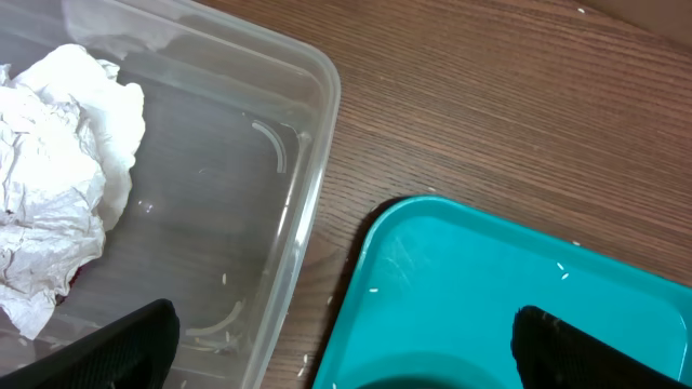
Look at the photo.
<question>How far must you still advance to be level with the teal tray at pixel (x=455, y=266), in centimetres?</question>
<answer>That'd be 14.1 cm.</answer>
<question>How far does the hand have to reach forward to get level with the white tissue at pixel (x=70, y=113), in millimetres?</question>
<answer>113 mm forward.</answer>
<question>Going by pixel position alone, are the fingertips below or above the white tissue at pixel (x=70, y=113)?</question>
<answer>In the picture, the fingertips are below the white tissue at pixel (x=70, y=113).</answer>
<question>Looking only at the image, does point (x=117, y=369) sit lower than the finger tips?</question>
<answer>Yes.</answer>
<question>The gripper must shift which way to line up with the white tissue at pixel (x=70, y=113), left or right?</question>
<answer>It's left for the white tissue at pixel (x=70, y=113).</answer>
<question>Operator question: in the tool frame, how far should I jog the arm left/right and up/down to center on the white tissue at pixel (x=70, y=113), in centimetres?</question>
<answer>Move the gripper 14.6 cm left and 3.0 cm up.</answer>
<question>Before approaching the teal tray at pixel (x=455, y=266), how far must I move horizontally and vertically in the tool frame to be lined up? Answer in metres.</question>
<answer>The in-plane displacement from the gripper axis to the teal tray at pixel (x=455, y=266) amounts to 0.081 m right and 0.090 m down.</answer>
